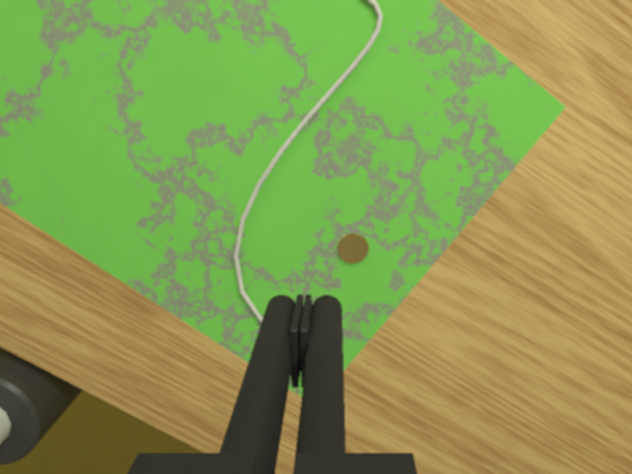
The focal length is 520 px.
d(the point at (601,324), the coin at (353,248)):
21.6 cm
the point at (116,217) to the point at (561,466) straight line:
44.2 cm
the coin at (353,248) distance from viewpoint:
41.2 cm
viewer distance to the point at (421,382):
44.5 cm
